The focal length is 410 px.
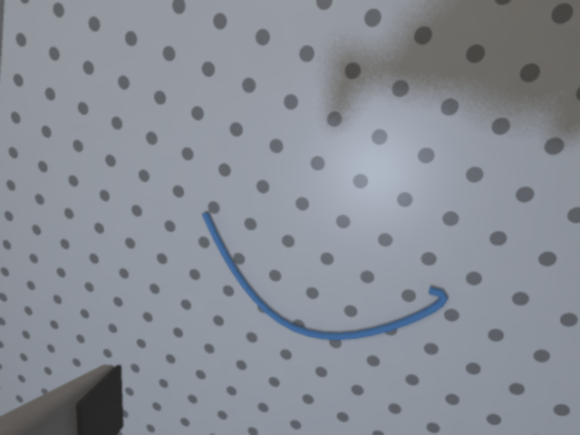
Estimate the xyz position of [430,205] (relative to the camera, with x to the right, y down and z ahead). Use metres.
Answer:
(0.096, -0.008, 0.280)

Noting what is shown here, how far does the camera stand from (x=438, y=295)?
0.956 ft

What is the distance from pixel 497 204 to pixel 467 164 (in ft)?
0.110

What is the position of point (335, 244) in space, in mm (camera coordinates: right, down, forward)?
(35, 20, 308)

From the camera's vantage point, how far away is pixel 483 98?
251 millimetres

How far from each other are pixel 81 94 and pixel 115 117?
3.5 cm

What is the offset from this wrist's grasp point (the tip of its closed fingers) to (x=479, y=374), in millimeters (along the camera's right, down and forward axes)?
(128, 76, 214)

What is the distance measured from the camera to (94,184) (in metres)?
0.355

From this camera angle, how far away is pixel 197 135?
1.029 feet

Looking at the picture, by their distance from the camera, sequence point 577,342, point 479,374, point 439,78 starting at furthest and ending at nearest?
point 479,374 > point 577,342 > point 439,78

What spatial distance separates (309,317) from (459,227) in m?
0.137

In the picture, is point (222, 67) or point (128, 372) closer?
point (222, 67)

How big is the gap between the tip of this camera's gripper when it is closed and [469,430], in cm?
29.2

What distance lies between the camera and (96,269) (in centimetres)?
38.4

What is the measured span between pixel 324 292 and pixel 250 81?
16.9cm

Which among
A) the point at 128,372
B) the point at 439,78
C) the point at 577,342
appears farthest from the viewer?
the point at 128,372

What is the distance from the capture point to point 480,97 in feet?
0.826

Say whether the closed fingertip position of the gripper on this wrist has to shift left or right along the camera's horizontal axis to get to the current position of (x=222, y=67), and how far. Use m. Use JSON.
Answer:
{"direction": "left", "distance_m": 0.063}

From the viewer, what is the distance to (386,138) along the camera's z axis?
27.5 cm

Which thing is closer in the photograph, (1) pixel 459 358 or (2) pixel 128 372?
(1) pixel 459 358

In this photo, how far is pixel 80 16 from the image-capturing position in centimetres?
31.2

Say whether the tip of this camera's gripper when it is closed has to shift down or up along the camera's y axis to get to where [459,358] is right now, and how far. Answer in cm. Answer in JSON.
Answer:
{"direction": "down", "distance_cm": 6.4}

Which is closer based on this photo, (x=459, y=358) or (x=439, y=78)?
(x=439, y=78)

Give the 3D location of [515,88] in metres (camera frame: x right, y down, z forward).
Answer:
(0.136, -0.078, 0.245)

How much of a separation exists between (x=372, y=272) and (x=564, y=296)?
126 millimetres

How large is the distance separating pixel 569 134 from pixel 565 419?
0.207 meters

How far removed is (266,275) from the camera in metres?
0.333
